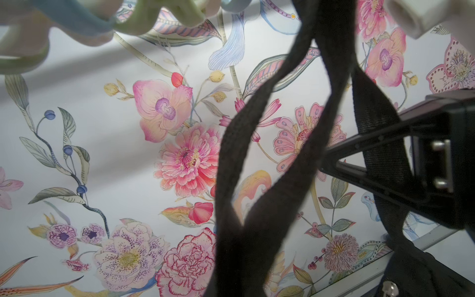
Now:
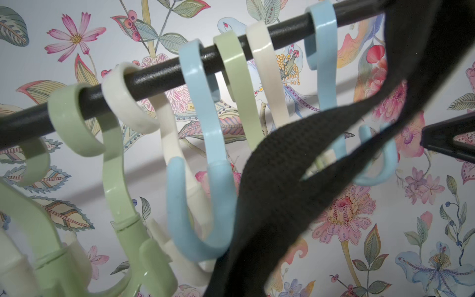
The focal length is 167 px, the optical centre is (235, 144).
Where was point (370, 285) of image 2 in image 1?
[334, 223]
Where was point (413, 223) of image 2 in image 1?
hidden
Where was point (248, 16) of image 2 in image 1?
out of view
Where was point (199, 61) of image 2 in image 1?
out of view
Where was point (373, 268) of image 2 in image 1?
[338, 206]
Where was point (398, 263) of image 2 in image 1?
[364, 202]
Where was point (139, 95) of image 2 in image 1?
out of view
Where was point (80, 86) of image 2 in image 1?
out of view
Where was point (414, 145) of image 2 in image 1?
[393, 72]
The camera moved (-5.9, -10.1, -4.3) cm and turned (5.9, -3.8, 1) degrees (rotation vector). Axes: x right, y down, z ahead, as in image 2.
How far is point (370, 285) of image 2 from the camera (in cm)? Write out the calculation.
In image 1: (334, 223)
Lens distortion: small, but non-square pixels can throw off triangulation
Estimated depth: about 36.3 cm
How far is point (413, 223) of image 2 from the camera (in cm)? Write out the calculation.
In image 1: hidden, so can't triangulate
Estimated depth: about 36.9 cm
